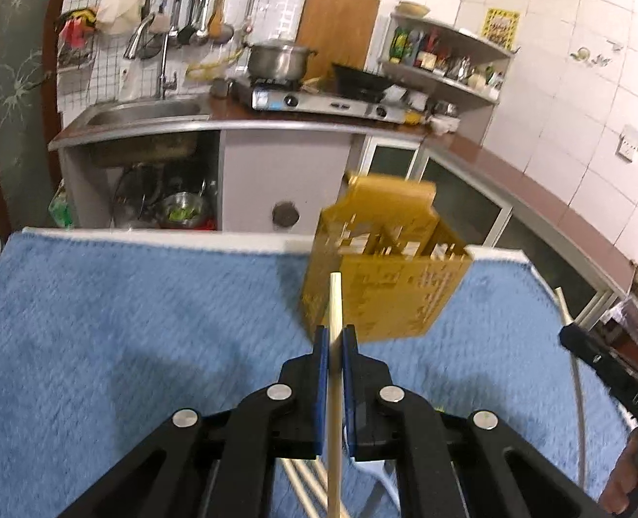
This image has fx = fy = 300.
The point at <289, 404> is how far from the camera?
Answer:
roughly 2.8 inches
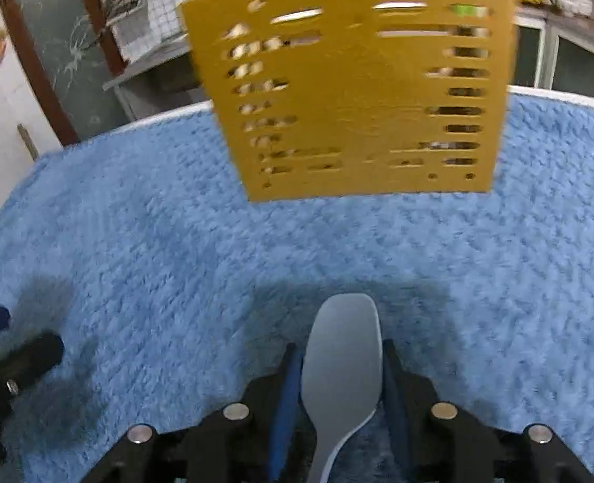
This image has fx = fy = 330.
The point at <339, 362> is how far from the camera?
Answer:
roughly 4.4 inches
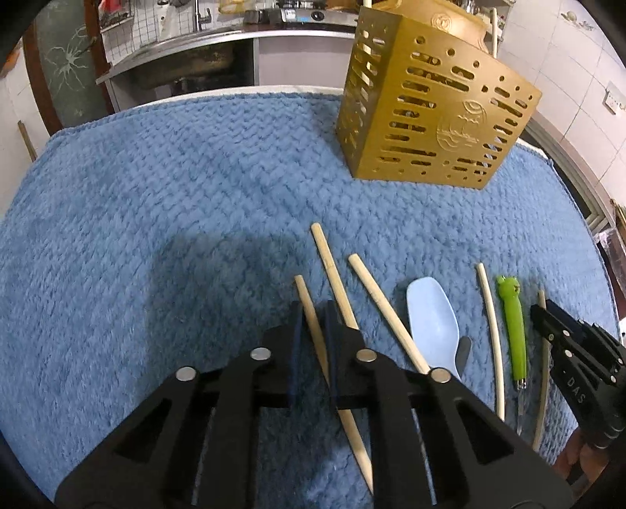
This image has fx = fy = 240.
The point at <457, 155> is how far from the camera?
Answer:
roughly 6.5 inches
